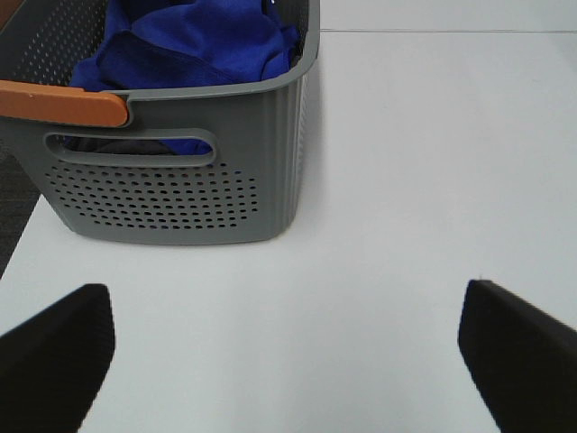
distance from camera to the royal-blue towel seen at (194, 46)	51.4 centimeters
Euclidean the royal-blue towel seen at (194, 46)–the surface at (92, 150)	20.5 centimeters
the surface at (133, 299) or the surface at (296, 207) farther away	the surface at (296, 207)
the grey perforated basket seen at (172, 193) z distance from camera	35.9 centimeters
